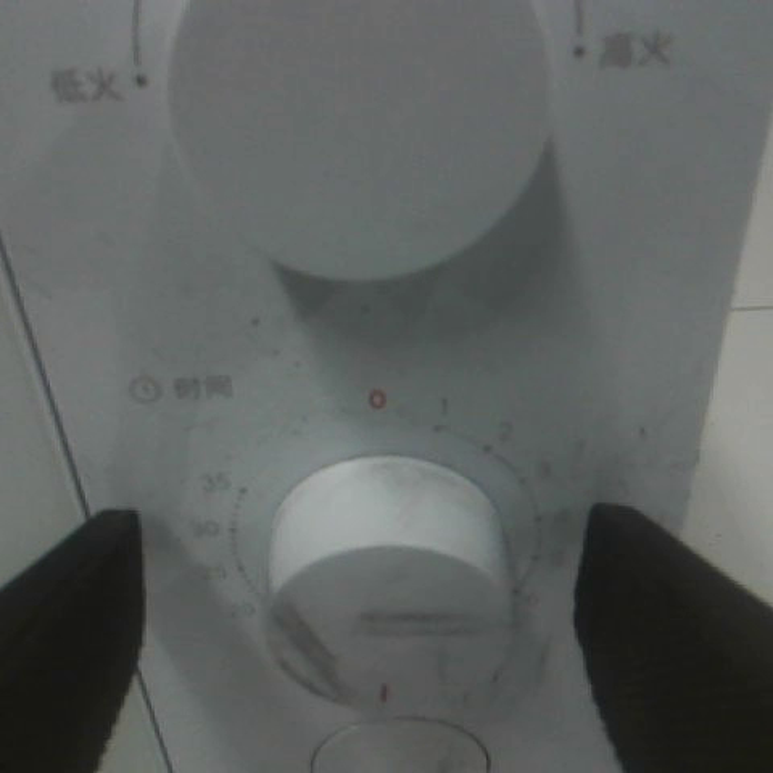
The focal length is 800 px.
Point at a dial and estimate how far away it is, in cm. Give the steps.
Location: (358, 137)
Edges: (176, 140), (545, 140)
Size in the image = 545 - 176 = 369 px
Actual size ~ 3.5 cm
Depth = focal length * actual size / size in the image = 800 * 3.5 / 369 = 7.6 cm
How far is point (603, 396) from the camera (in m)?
0.114
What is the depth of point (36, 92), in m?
0.092
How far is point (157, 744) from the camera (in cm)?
15.9
